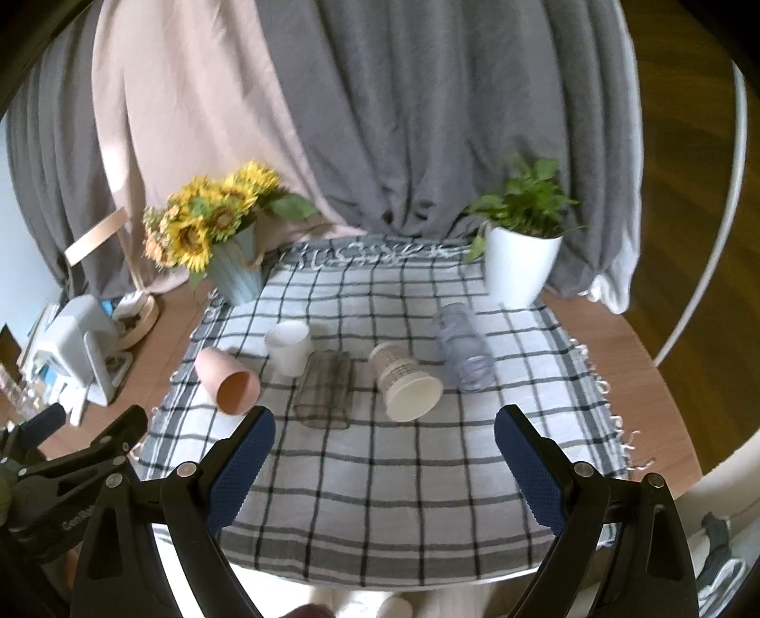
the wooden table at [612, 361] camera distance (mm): 400
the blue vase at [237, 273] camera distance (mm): 506
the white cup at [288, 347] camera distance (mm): 374
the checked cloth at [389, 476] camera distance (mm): 307
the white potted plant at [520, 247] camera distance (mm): 413
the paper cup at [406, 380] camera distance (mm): 327
